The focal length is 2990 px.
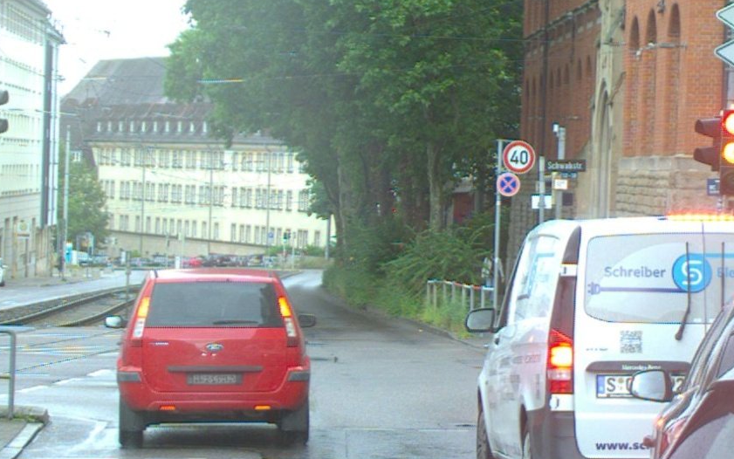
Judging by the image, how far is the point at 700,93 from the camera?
5773 centimetres

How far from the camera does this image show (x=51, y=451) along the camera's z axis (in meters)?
24.7

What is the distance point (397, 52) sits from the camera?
77.2m

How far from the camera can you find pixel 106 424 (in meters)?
28.7

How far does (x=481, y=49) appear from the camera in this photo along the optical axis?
3148 inches

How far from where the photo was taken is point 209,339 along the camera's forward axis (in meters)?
25.0

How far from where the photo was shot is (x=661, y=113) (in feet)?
212

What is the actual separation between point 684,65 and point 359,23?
19463 millimetres

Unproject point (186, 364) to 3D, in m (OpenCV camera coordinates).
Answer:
(-1.51, 1.12, 25.02)

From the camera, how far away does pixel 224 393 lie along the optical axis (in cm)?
2496

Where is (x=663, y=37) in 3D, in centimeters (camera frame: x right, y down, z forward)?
(636, -408, 6433)

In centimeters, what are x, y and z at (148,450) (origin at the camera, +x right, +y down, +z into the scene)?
(-181, 183, 2481)

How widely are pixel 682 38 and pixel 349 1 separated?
17.4 metres

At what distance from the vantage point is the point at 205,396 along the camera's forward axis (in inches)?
984
